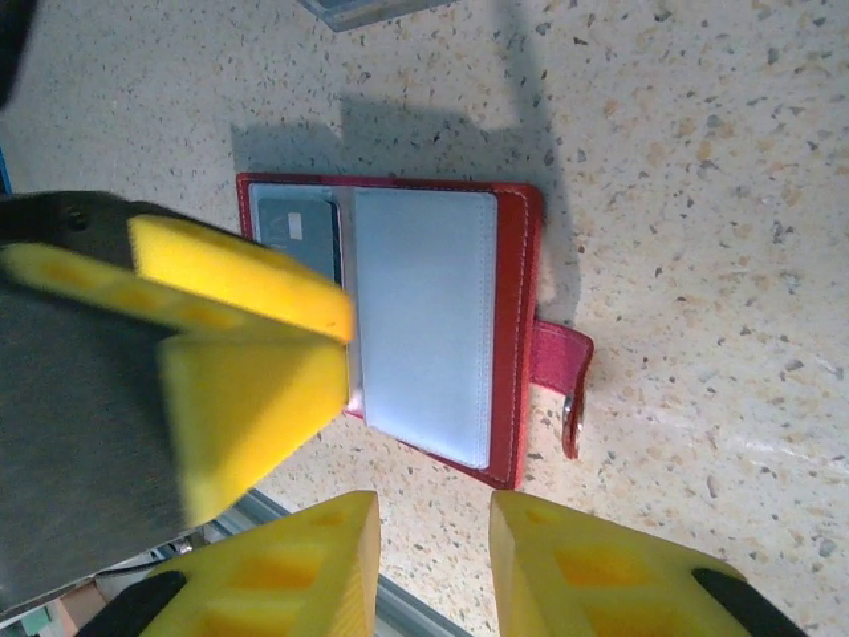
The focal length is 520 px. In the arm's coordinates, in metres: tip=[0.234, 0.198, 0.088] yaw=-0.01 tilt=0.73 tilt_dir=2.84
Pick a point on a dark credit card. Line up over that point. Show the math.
Dark credit card: at (299, 223)
Going straight down, the gripper lands at: (611, 385)
Error right in the image ≈ -0.130 m
Error up in the image ≈ 0.042 m
Image right, in the arm's axes = (cos(yaw), sin(yaw)) = (cos(-0.01), sin(-0.01)) = (1.000, -0.010)
Image up, in the arm's axes = (-sin(yaw), cos(yaw)) = (0.010, 1.000)
Move = error right × image right + error up × image up = -0.130 × (1.000, -0.010) + 0.042 × (0.010, 1.000) = (-0.130, 0.043) m
Goal = tip + move = (0.234, 0.198) + (-0.130, 0.043) = (0.104, 0.241) m
Length of the move = √((-0.130)² + 0.043²) = 0.137 m
Lined up before the move (within 0.02 m)? 0.137 ≥ 0.02, so no
